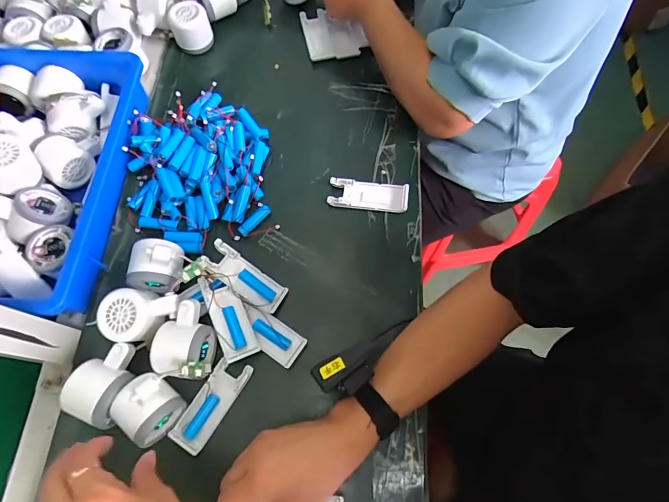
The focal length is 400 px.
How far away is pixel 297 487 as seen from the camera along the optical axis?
0.367m

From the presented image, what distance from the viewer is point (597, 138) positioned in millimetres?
1770

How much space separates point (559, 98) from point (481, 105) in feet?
0.552

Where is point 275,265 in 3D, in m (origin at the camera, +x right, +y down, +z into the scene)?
(-0.075, 0.019, 0.513)

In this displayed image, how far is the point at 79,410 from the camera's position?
41.7 centimetres

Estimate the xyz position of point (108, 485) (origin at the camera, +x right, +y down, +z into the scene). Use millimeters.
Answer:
(-165, 170, 294)

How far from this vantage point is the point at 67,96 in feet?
1.793

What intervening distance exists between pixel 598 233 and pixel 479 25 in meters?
0.266

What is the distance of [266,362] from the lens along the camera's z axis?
466mm

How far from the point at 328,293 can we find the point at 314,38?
431 millimetres

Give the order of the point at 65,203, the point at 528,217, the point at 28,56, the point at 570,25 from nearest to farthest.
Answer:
the point at 570,25, the point at 65,203, the point at 28,56, the point at 528,217

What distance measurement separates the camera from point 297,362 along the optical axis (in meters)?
0.469

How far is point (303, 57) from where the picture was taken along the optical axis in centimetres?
65.1

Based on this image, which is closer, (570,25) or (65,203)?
(570,25)

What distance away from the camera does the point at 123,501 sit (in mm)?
288

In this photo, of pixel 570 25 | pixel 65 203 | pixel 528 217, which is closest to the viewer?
pixel 570 25

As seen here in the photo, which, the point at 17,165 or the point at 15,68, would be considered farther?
the point at 15,68

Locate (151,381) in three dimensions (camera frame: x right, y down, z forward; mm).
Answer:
(-179, 128, 394)

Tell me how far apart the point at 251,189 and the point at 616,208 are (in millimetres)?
405

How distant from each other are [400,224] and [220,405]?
31.2 centimetres

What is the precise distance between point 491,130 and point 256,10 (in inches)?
17.35

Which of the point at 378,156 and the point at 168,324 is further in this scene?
the point at 378,156

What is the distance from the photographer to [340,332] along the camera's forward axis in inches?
19.06
